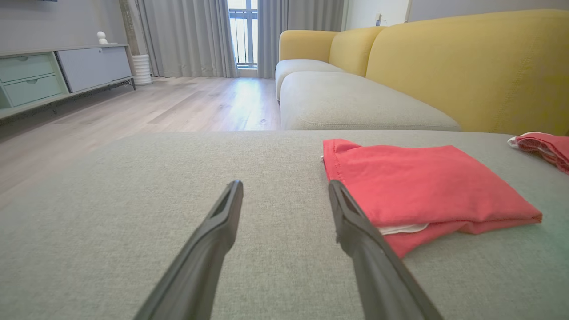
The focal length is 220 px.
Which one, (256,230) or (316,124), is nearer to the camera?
(256,230)

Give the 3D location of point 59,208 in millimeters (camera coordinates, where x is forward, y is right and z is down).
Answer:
(243, -265, 46)

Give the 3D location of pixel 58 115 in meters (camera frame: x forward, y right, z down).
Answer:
(1.694, -1.860, -0.444)

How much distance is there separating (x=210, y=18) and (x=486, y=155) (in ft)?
12.671

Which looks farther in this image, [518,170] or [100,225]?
[518,170]

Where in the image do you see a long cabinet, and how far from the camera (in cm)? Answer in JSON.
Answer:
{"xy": [66, 71], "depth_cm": 163.0}

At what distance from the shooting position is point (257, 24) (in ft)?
10.539

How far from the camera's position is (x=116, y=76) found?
224.1 cm

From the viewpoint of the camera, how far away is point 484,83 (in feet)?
2.123

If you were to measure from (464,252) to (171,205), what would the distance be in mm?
302

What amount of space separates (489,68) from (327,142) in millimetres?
714

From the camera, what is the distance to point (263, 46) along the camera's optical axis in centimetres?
335.5

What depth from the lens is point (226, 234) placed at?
0.079 metres

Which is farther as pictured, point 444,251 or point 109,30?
point 109,30

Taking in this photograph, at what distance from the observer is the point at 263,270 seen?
0.599 feet

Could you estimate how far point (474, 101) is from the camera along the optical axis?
68.4cm

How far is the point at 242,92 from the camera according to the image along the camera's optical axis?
2568 mm

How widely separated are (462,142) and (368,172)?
0.306 m
